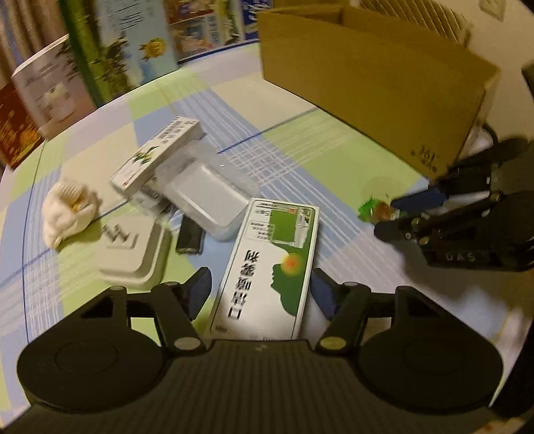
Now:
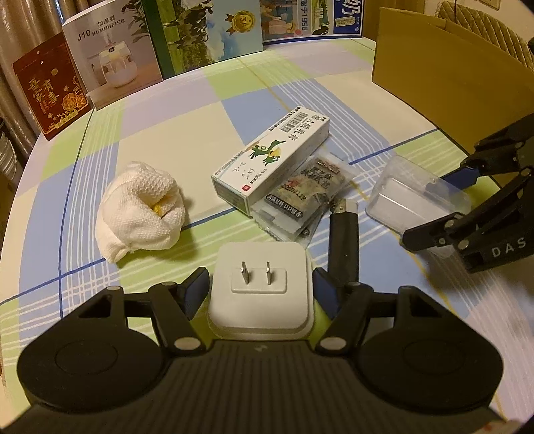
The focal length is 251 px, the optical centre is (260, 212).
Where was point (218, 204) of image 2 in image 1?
[117, 200]
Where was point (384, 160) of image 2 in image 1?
[249, 145]
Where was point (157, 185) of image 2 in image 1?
[73, 190]
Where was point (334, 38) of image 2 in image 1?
[244, 45]
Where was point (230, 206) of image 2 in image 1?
[125, 200]
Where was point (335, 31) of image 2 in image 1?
[246, 37]
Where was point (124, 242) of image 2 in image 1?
[57, 232]
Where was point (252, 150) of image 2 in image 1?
[135, 157]
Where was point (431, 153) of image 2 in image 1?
[301, 130]
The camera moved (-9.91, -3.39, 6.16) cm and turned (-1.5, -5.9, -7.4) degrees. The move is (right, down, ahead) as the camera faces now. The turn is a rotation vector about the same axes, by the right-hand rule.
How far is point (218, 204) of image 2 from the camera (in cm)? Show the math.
Same point in image 1: (117, 200)
Lens distortion: too large to triangulate
Depth by eye ≈ 20.9 cm
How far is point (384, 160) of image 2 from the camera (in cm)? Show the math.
Same point in image 1: (249, 145)
Lens distortion: too large to triangulate
Depth by eye ≈ 22.6 cm
